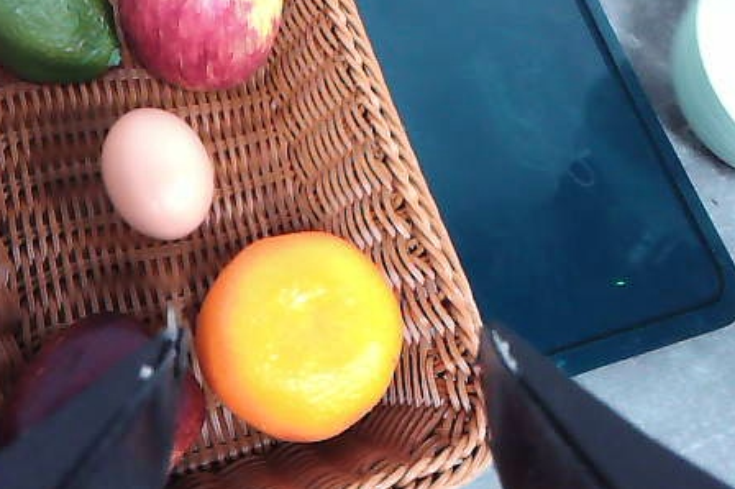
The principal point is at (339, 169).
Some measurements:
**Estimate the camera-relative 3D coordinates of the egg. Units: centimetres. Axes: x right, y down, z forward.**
-7.3, -0.3, 29.6

